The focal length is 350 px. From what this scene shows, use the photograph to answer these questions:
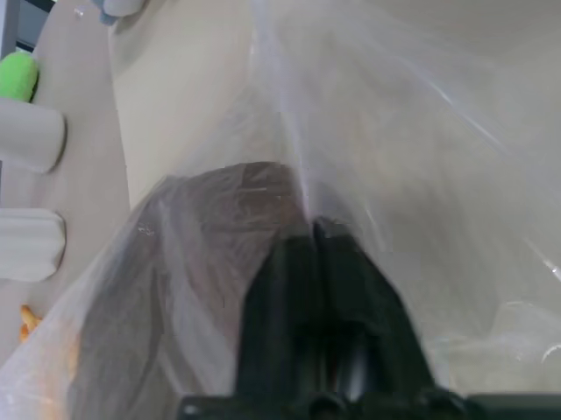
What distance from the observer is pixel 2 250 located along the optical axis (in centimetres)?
30.3

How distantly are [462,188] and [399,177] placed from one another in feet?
0.070

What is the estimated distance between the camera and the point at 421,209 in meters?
0.116

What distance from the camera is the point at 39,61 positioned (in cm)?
53.0

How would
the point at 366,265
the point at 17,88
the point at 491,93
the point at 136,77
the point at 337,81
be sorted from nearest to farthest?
the point at 366,265, the point at 491,93, the point at 337,81, the point at 136,77, the point at 17,88

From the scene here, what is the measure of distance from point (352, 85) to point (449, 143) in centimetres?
4.8

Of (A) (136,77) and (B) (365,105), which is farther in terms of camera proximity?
(A) (136,77)

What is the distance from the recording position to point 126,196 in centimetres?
27.6

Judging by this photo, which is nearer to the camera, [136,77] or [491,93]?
[491,93]

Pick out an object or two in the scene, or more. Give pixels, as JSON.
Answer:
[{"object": "cap", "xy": [210, 227]}, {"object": "bag", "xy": [420, 140]}]

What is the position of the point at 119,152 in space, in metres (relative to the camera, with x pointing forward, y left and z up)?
(0.299, 0.140, 0.051)

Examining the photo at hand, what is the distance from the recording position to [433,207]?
0.114 m

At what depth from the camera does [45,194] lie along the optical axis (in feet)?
1.341

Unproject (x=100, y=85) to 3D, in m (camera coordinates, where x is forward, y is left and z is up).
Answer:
(0.354, 0.187, 0.132)

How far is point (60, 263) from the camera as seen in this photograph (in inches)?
13.64

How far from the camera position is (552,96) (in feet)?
0.308

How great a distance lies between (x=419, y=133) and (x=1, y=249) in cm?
35.4
